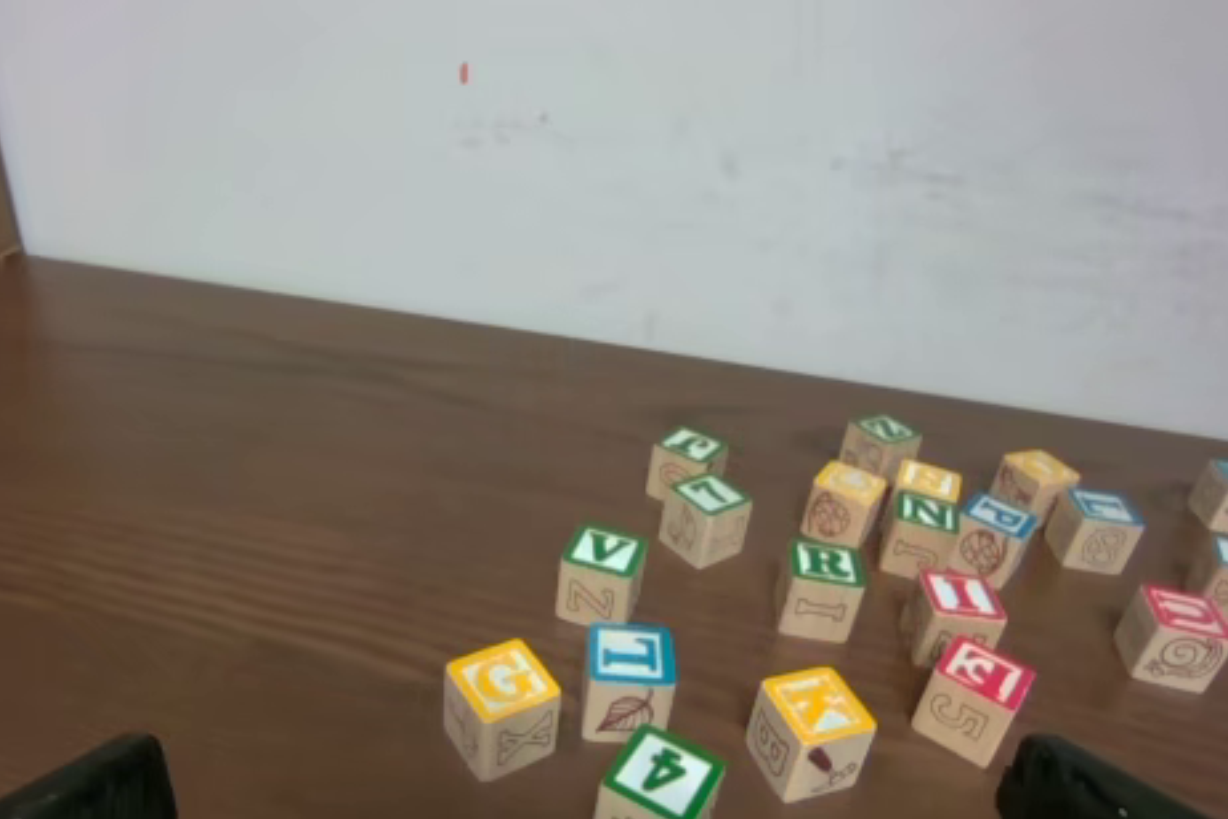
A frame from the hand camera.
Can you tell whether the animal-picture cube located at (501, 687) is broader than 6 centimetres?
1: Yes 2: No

2: No

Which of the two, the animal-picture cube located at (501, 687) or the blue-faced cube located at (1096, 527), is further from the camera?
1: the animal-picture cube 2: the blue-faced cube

2: the blue-faced cube

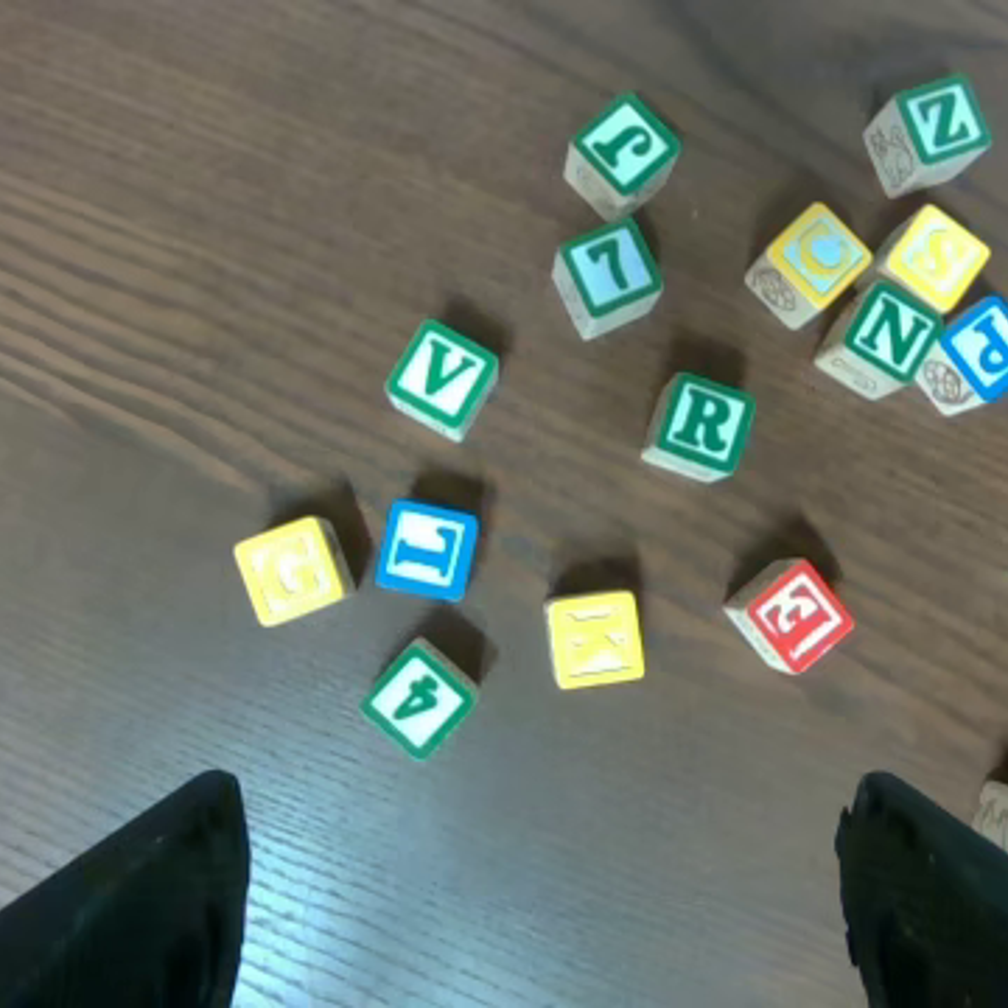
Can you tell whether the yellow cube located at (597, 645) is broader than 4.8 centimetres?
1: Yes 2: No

2: No

